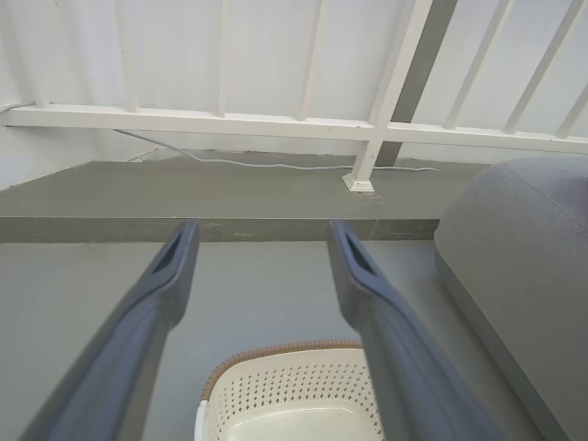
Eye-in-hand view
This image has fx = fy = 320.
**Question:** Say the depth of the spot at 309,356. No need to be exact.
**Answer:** about 18 inches

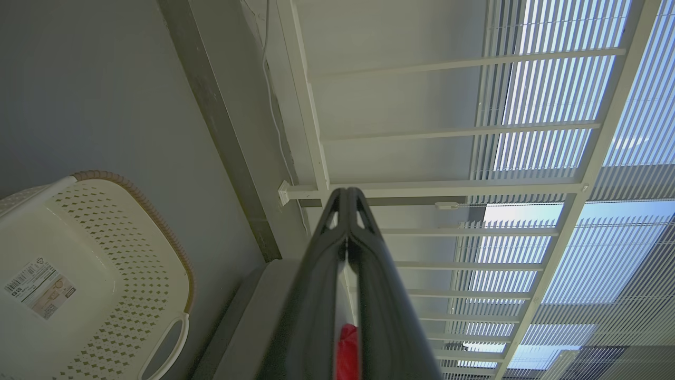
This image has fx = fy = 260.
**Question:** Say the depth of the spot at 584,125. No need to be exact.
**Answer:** about 27 inches

